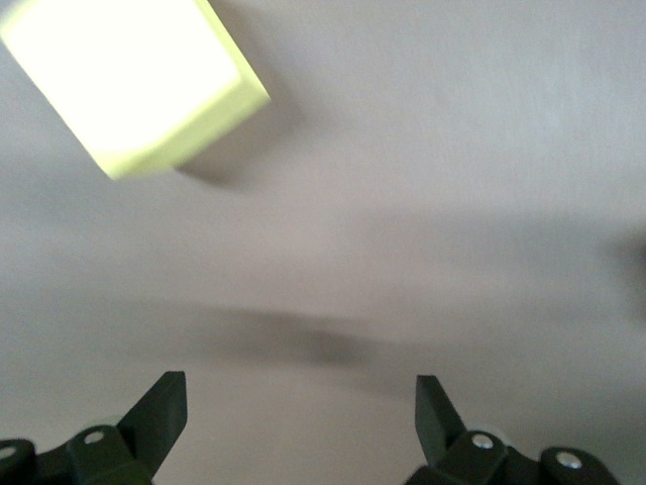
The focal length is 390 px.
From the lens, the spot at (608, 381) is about 23 centimeters away.
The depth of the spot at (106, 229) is 21 centimeters.
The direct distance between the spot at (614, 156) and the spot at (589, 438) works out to 17 centimeters.
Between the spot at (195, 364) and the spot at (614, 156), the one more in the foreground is the spot at (614, 156).
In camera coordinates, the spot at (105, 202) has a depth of 20 centimeters.
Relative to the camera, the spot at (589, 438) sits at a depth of 24 centimeters.
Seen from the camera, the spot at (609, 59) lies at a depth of 18 centimeters.
